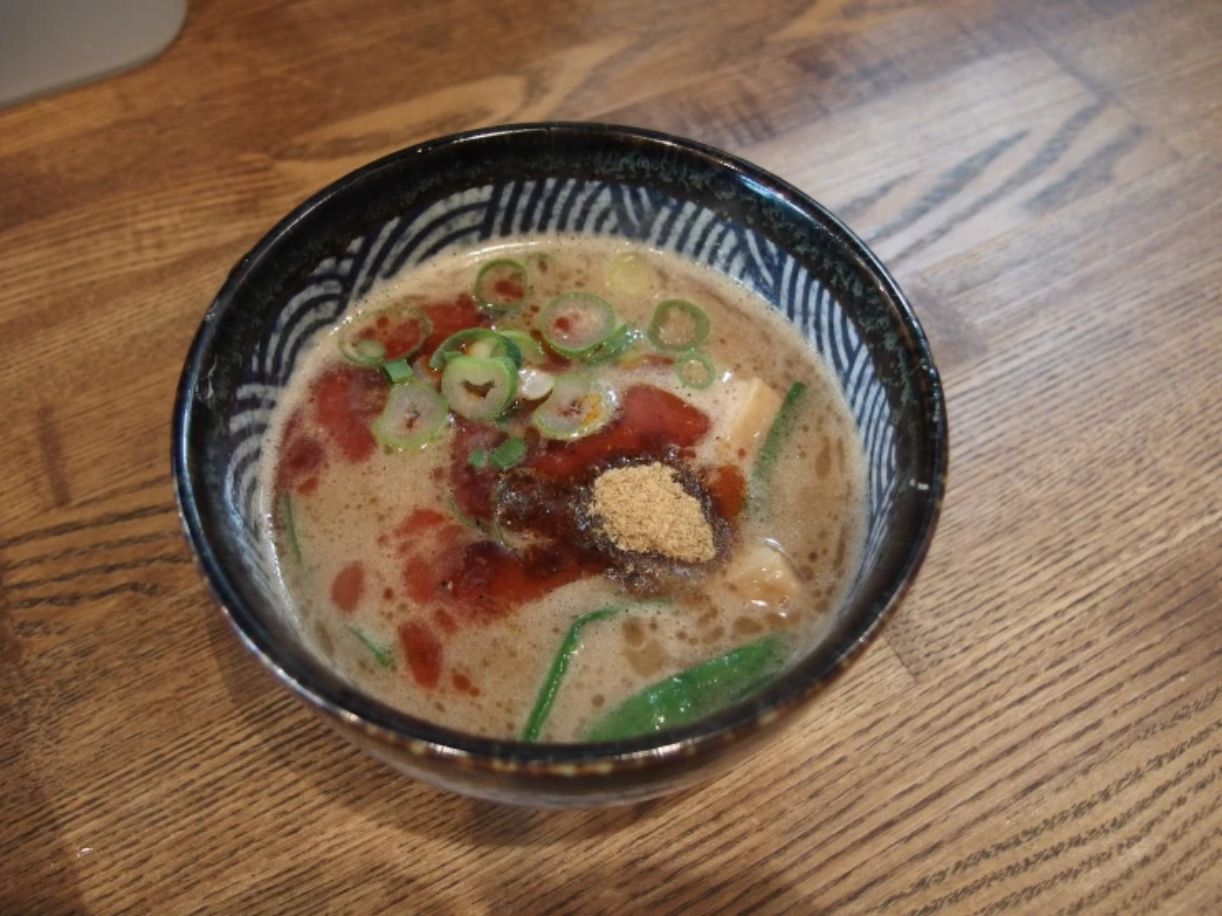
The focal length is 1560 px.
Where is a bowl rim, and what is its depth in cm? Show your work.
Pixel: (620, 749)
Opposite edges: (190, 531), (945, 478)
Apparent span = √((945 − 190)² + (531 − 478)²) = 757 px
Real span ≈ 12.9 cm
Distance = focal length × real span / apparent span = 1560 × 12.9 / 757 = 26.6 cm
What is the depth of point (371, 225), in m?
0.343
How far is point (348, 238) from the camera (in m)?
0.340
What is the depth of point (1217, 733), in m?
0.333
